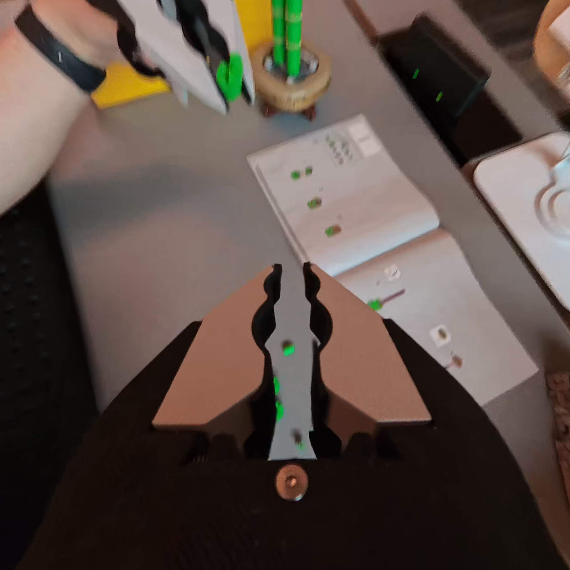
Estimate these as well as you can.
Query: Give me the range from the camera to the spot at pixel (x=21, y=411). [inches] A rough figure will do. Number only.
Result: 10
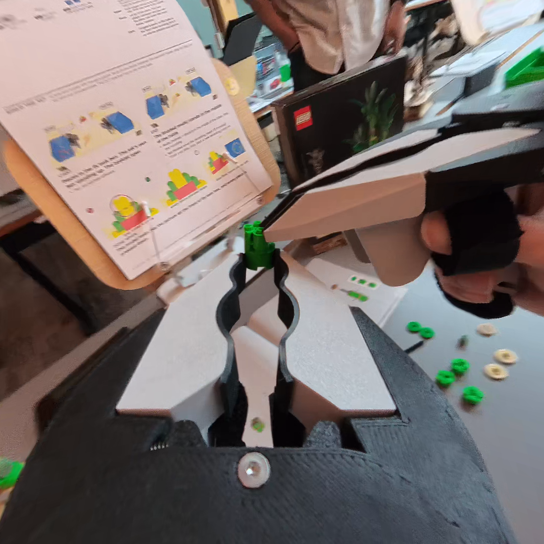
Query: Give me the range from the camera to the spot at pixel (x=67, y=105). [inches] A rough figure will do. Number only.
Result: 13
